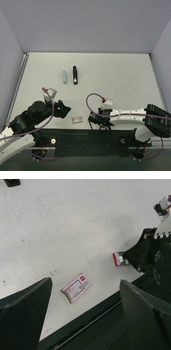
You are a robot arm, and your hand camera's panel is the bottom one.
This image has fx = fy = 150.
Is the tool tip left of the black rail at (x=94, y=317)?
Yes

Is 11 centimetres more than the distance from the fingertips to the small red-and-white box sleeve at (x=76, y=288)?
No

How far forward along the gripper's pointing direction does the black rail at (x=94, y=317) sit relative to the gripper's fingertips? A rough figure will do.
About 4 centimetres

